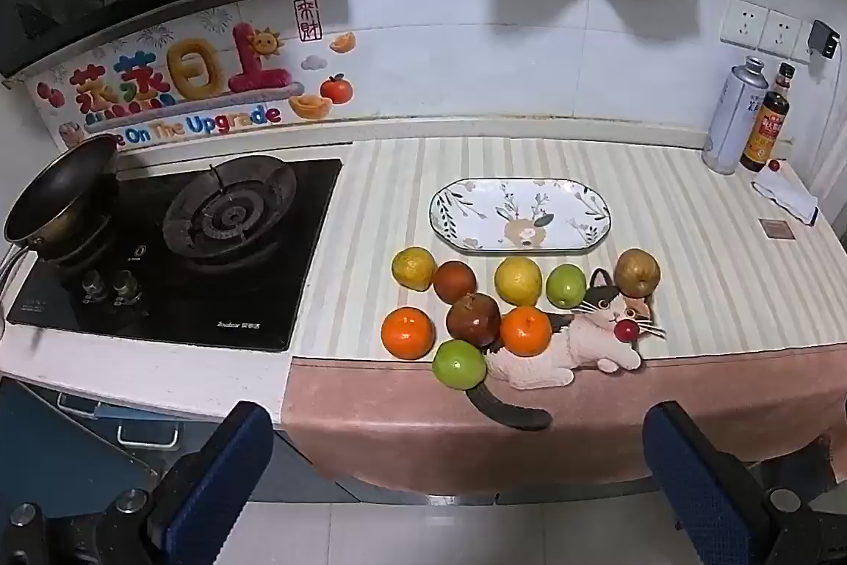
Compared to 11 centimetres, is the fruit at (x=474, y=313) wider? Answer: no
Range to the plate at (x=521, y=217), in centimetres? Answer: Relative to the camera, the plate at (x=521, y=217) sits at a depth of 70.4 centimetres.
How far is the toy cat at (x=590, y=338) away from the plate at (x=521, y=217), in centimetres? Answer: As the crow flies, the toy cat at (x=590, y=338) to the plate at (x=521, y=217) is 23.1 centimetres.
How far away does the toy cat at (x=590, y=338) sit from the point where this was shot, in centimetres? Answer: The depth of the toy cat at (x=590, y=338) is 57.0 centimetres.
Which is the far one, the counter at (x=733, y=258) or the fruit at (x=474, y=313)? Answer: Depth comparison of the counter at (x=733, y=258) and the fruit at (x=474, y=313): the farther is the counter.
